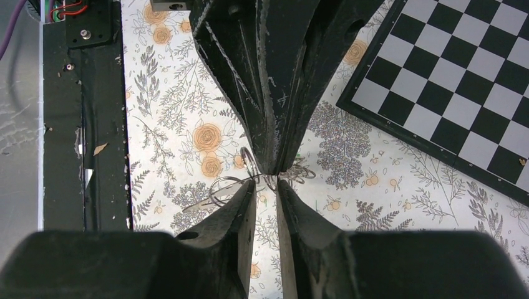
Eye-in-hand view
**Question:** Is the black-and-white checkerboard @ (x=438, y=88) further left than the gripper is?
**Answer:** No.

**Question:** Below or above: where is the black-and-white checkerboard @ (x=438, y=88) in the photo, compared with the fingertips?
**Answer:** Above.

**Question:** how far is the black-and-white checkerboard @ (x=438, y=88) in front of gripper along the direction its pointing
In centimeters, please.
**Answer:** 19.8 cm.

